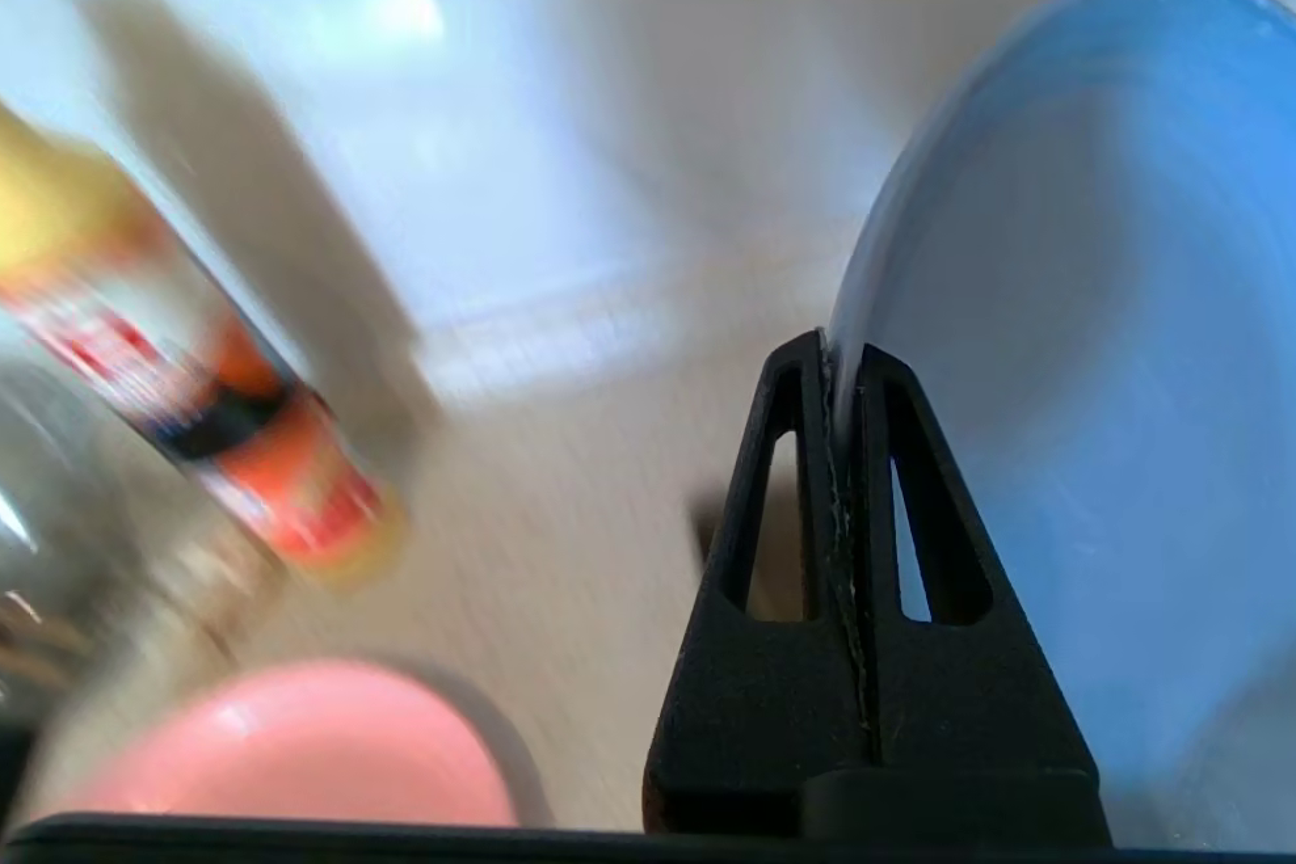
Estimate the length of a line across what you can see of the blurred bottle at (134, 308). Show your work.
Physical size ≈ 5.5 cm
Edges: (77, 373), (189, 248)
Size in the image = sqrt((189 - 77)^2 + (373 - 248)^2) = 168 px
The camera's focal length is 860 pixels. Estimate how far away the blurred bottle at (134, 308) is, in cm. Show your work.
Depth = focal length * physical size / size in the image = 860 * 5.5 / 168 = 28.2 cm
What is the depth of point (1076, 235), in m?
0.173
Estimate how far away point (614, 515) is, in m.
0.384
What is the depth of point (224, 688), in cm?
35.0
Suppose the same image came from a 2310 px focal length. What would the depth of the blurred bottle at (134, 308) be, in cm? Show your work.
Depth = focal length * physical size / size in the image = 2310 * 5.5 / 168 = 75.6 cm
